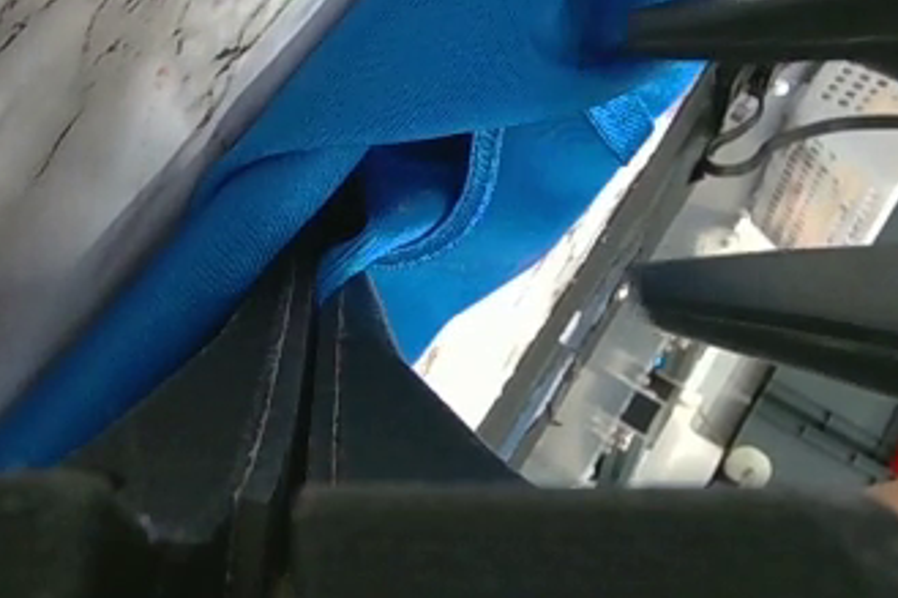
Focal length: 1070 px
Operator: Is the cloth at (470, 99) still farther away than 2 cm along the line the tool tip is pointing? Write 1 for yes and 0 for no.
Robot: 0
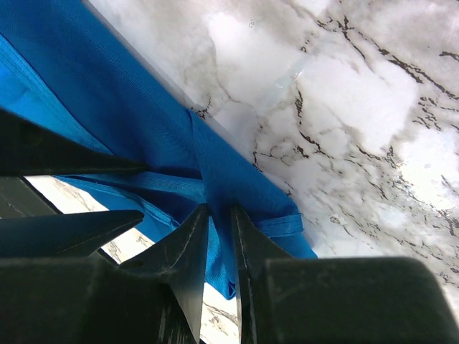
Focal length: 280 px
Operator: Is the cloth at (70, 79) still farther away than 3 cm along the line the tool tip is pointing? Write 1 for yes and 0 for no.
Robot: 1
